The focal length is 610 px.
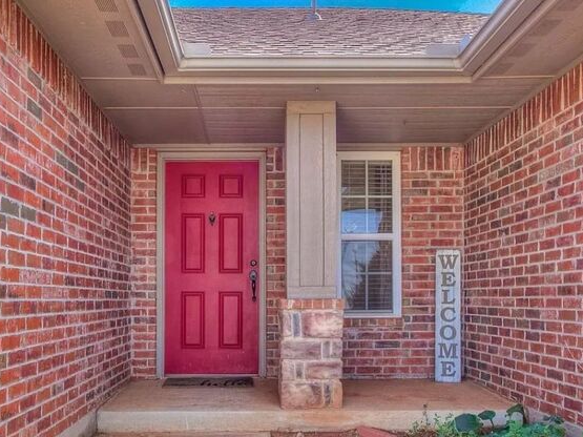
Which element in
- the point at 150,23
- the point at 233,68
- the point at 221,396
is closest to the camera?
the point at 150,23

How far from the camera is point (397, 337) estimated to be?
5681mm

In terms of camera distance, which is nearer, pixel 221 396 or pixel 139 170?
pixel 221 396

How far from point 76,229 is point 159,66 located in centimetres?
118

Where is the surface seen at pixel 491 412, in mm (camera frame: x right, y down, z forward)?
(1325, 1287, 4087)

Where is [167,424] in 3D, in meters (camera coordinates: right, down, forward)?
(-0.86, 1.43, 4.22)

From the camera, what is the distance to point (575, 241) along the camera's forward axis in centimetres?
378

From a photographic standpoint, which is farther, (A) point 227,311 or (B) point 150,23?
(A) point 227,311

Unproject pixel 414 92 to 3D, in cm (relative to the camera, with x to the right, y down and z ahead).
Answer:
(87, -89, 434)

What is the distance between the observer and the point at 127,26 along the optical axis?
3242 mm

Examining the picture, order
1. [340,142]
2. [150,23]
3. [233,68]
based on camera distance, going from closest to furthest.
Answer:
[150,23] → [233,68] → [340,142]

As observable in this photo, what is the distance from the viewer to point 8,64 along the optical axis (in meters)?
2.90

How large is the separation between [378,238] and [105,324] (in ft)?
8.51

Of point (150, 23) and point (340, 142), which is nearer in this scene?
point (150, 23)

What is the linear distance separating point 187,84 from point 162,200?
73.2 inches

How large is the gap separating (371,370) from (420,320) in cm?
65

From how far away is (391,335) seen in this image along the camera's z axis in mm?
5683

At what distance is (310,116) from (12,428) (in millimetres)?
2854

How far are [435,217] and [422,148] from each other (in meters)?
0.67

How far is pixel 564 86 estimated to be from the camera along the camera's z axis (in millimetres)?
3958

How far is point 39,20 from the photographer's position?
3189 mm

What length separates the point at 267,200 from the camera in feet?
18.8

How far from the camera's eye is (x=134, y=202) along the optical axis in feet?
18.7
